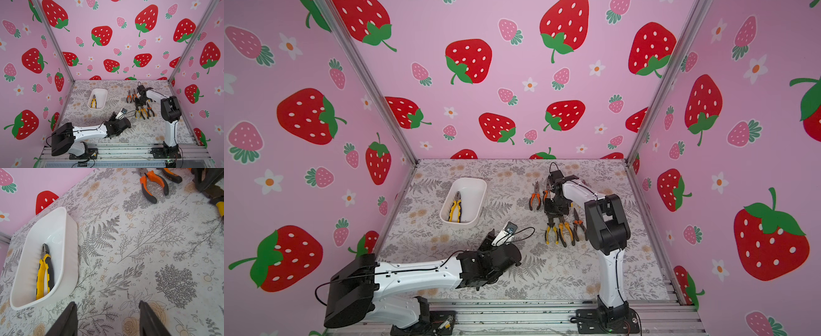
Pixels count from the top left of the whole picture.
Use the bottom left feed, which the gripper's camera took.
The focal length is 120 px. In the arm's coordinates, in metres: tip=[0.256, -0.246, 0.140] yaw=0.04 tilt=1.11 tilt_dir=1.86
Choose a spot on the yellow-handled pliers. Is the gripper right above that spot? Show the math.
Yellow-handled pliers: at (223, 209)
Spot straight below the gripper: (148, 313)
Gap right in the image: about 0.144 m
Gap up in the image: about 0.131 m
Image right, in the arm's axes = (cos(yaw), sin(yaw)) = (cos(0.04), sin(0.04)) = (0.999, 0.040)
Image up, in the arm's axes = (-sin(yaw), cos(yaw)) = (-0.040, 0.999)
Move = gap right * image right + gap up * image up = 0.144 * (0.999, 0.040) + 0.131 * (-0.040, 0.999) = (0.139, 0.137) m
Goal = tip + move = (0.256, -0.246) + (0.139, 0.137) = (0.395, -0.109) m
Length of the move = sqrt(0.139^2 + 0.137^2) = 0.195 m
Lined up (within 0.02 m)? 0.195 >= 0.02, so no
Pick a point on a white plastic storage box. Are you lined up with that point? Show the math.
White plastic storage box: at (70, 259)
Spot straight below the gripper: (148, 313)
Gap right in the image: about -0.150 m
Gap up in the image: about 0.102 m
Image right, in the arm's axes = (cos(yaw), sin(yaw)) = (cos(0.04), sin(0.04)) = (0.999, 0.040)
Image up, in the arm's axes = (-sin(yaw), cos(yaw)) = (-0.040, 0.999)
Move = gap right * image right + gap up * image up = -0.150 * (0.999, 0.040) + 0.102 * (-0.040, 0.999) = (-0.154, 0.096) m
Goal = tip + move = (0.256, -0.246) + (-0.154, 0.096) = (0.102, -0.150) m
Length of the move = sqrt((-0.154)^2 + 0.096^2) = 0.181 m
Lined up (within 0.02 m)? 0.181 >= 0.02, so no
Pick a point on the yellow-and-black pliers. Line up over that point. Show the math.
Yellow-and-black pliers: at (41, 276)
Spot straight below the gripper: (148, 313)
Gap right in the image: about -0.274 m
Gap up in the image: about 0.089 m
Image right, in the arm's axes = (cos(yaw), sin(yaw)) = (cos(0.04), sin(0.04)) = (0.999, 0.040)
Image up, in the arm's axes = (-sin(yaw), cos(yaw)) = (-0.040, 0.999)
Move = gap right * image right + gap up * image up = -0.274 * (0.999, 0.040) + 0.089 * (-0.040, 0.999) = (-0.277, 0.078) m
Goal = tip + move = (0.256, -0.246) + (-0.277, 0.078) = (-0.021, -0.168) m
Length of the move = sqrt((-0.277)^2 + 0.078^2) = 0.288 m
Lined up before the move (within 0.02 m)? 0.288 >= 0.02, so no
